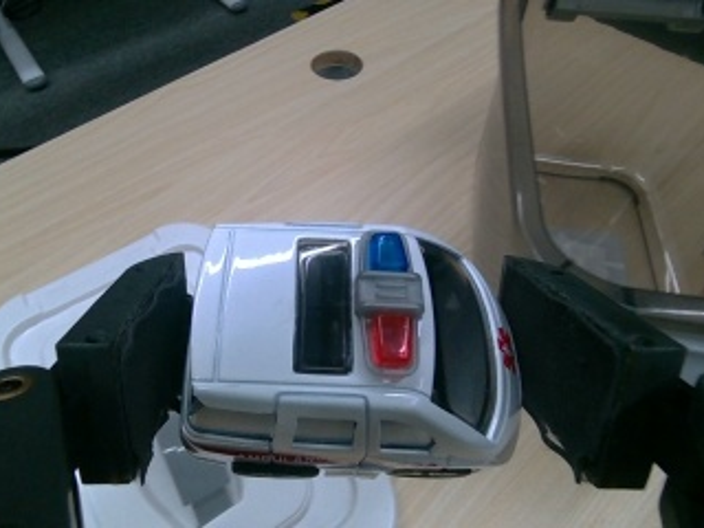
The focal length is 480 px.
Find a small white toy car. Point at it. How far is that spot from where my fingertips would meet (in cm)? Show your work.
Where the fingertips would meet: pixel (342, 296), depth ≈ 11.4 cm
Small white toy car: pixel (350, 377), depth ≈ 7.4 cm
Ahead = object depth - fingertip depth = 7.4 - 11.4 = -4.0 cm
Right of the fingertips ≈ -0.2 cm
Down from the fingertips ≈ 1.0 cm
Total distance = sqrt(ahead^2 + right^2 + down^2) = sqrt((-4.0)^2 + (-0.2)^2 + 1.0^2) = 4.1 cm
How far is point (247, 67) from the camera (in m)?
0.461
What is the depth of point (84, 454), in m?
0.070
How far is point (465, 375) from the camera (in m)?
0.079
